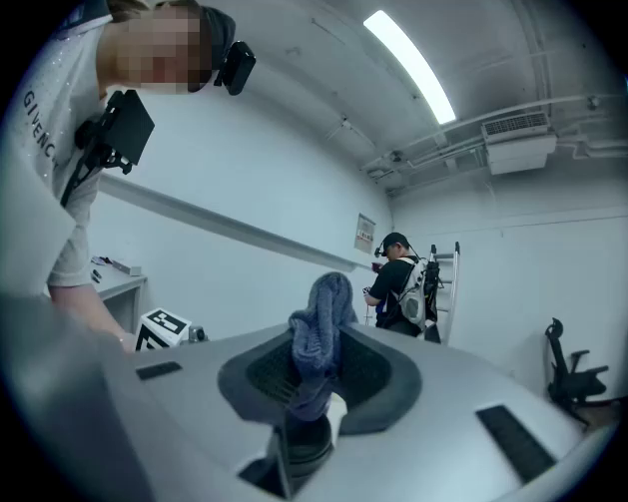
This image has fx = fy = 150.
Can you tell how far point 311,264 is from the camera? 74 inches
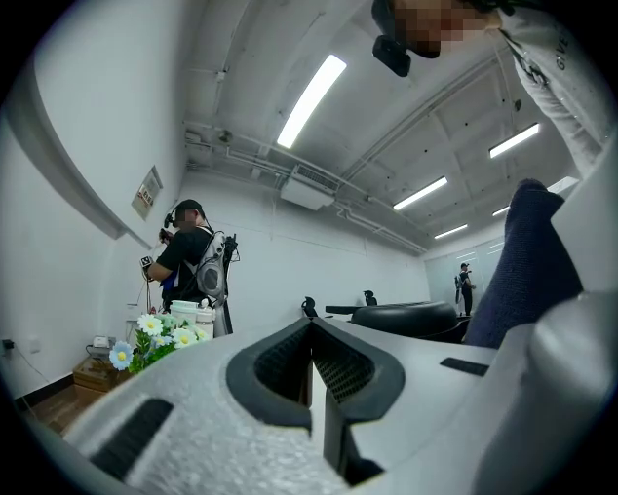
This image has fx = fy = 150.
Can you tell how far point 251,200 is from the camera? 105 inches
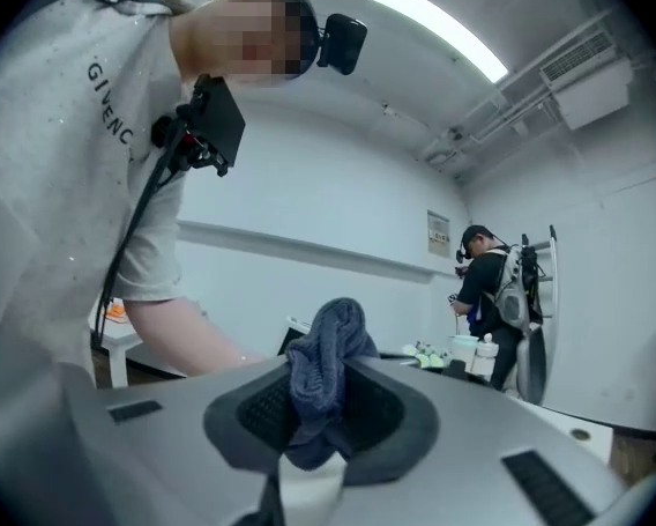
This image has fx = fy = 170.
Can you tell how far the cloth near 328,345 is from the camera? 4 inches
